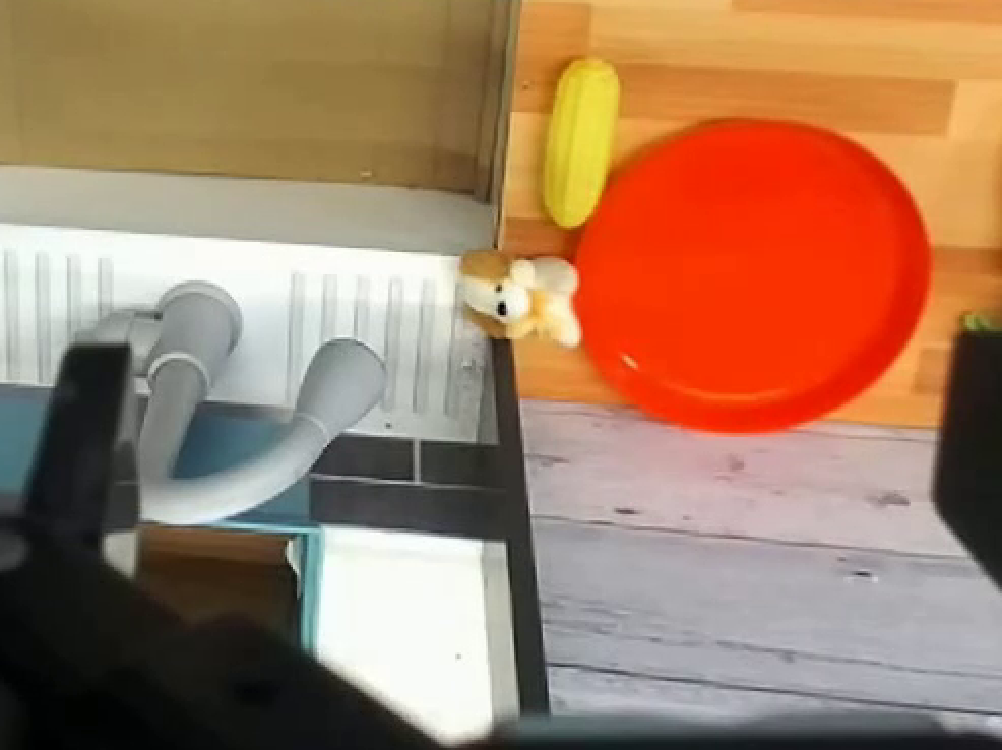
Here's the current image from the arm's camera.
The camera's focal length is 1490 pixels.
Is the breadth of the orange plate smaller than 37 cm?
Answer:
yes
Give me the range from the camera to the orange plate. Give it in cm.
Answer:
78.9 cm
